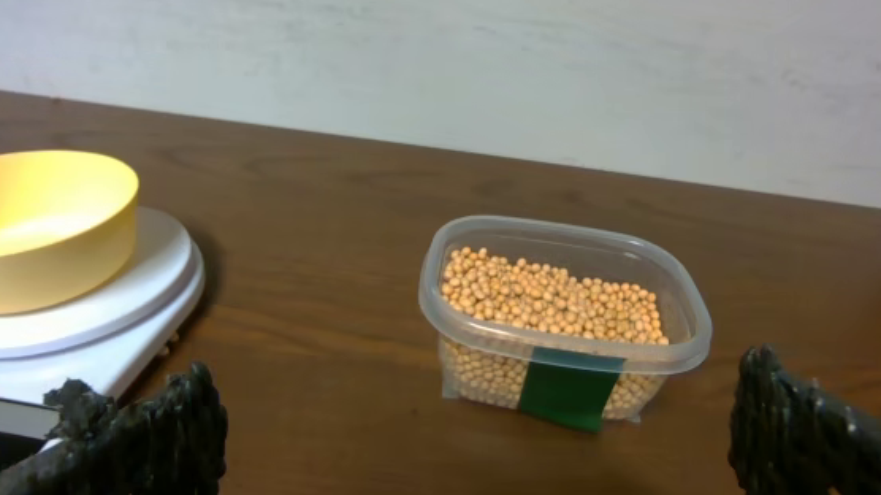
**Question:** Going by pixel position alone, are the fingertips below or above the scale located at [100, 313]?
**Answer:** In the photo, the fingertips are below the scale located at [100, 313].

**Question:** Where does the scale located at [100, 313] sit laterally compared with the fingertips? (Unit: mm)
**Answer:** Approximately 199 mm to the left.

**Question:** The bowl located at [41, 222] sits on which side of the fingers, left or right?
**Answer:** My answer: left.

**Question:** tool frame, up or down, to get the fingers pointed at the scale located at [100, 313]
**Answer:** It's down.

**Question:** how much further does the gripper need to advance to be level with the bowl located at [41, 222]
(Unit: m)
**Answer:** 0.221 m.

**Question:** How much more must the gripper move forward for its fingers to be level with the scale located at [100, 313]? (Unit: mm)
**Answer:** About 160 mm.

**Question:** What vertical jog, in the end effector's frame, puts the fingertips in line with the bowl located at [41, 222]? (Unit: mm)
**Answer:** Move the gripper 57 mm down.

